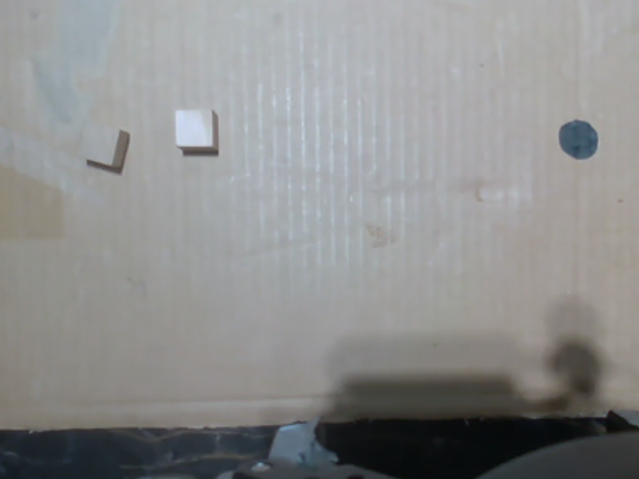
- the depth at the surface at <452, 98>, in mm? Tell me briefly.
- 419 mm or so.
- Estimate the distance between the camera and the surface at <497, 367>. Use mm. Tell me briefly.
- Looks like 415 mm.
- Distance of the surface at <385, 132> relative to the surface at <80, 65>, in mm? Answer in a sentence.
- It's about 171 mm.
